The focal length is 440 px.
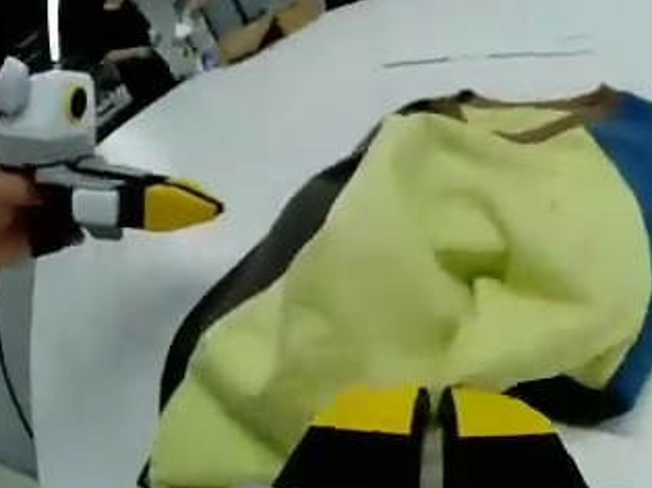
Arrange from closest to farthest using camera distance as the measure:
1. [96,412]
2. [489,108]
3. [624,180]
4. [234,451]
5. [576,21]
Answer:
[234,451] → [624,180] → [96,412] → [489,108] → [576,21]

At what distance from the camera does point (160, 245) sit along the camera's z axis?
42.8 centimetres

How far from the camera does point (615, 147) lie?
198 millimetres

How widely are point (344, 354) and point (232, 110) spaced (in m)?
0.70

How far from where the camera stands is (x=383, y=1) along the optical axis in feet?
3.48

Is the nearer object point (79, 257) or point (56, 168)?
point (56, 168)

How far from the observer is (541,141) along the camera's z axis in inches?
9.38

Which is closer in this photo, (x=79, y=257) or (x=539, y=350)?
(x=539, y=350)

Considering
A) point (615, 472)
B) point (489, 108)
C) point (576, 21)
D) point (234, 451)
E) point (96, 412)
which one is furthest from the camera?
point (576, 21)

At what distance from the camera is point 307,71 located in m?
0.71

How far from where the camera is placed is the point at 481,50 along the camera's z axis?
42.5 centimetres

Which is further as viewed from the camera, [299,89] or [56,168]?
[299,89]

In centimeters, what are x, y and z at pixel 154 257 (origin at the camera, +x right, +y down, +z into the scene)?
(-17.2, 1.8, 41.4)

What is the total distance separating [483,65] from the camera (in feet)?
1.29

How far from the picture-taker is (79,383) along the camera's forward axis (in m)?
0.31

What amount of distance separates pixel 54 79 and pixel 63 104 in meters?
0.02

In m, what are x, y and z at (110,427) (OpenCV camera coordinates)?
(-0.147, 0.123, 0.249)

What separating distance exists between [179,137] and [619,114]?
0.76 meters

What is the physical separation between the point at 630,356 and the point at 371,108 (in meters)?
0.37

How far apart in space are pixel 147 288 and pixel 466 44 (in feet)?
1.44

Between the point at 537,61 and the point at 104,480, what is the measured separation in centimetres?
47.5

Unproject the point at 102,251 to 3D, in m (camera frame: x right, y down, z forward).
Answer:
(-0.289, 0.019, 0.513)

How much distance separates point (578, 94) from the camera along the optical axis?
0.890 feet
